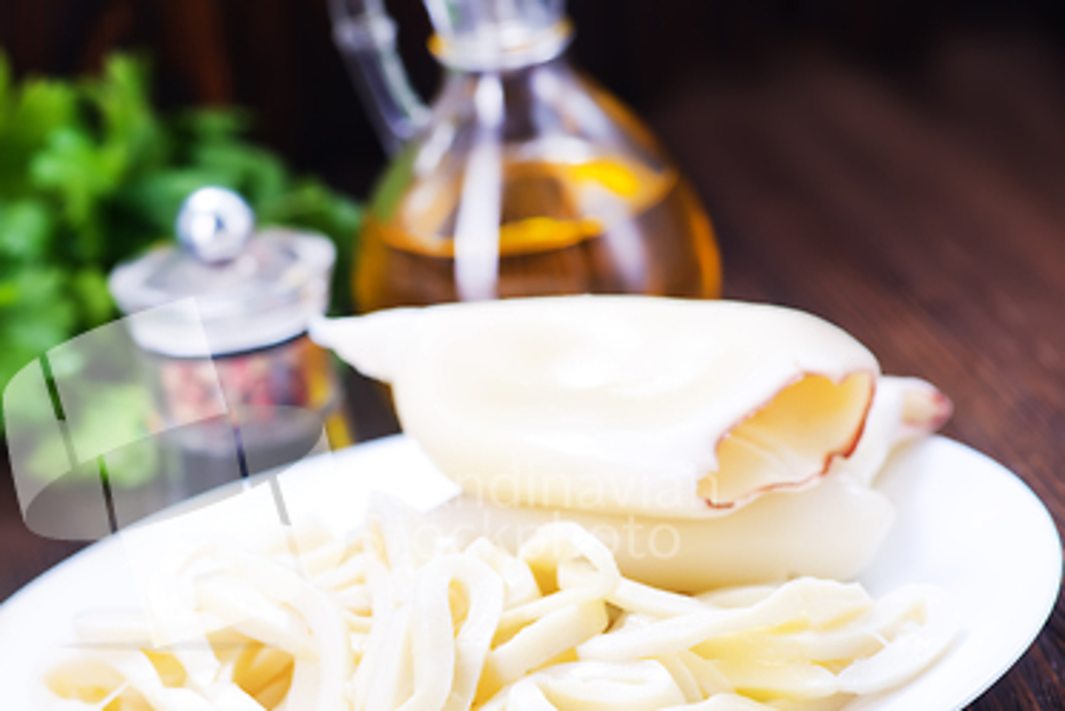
**Question:** What length does the whole squid body at pixel <649, 429> have, in inches? Say it as you would aloud.
**Answer:** six inches

**Question:** Width of the whole squid body at pixel <649, 429> greater than 1 inch? Yes or no?
**Answer:** yes

**Question:** Identify whichever of the bottle neck and the whole squid body at pixel <649, 429> lies farther from the camera.
**Answer:** the bottle neck

